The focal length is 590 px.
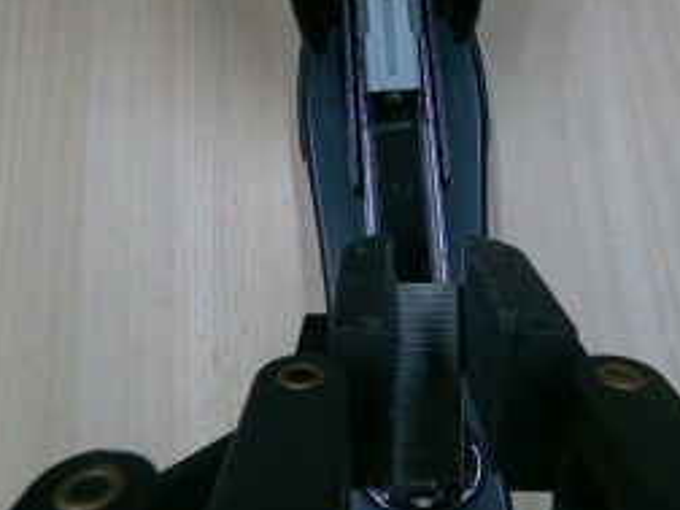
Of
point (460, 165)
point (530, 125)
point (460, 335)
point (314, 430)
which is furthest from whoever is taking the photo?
point (530, 125)

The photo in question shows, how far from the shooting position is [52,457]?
0.161m

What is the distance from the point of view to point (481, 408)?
84 mm

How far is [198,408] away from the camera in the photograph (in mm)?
160

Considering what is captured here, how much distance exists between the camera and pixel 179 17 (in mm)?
192

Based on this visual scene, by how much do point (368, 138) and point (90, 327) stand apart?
9.6 cm

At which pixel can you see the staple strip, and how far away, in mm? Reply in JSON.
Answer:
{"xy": [427, 384], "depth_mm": 99}

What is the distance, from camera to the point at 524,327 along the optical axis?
0.237ft

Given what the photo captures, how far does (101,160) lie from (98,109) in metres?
0.018

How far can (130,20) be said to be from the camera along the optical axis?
19.3cm

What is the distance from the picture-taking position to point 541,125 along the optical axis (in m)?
0.170

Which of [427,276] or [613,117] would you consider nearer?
[427,276]

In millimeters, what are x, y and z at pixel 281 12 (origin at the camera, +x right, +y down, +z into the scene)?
(-18, -78, 189)

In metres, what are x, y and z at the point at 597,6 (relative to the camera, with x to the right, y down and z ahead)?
(0.081, -0.078, 0.178)

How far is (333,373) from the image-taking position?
0.072m

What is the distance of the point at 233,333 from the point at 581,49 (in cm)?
13.4

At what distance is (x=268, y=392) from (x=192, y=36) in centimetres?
15.3
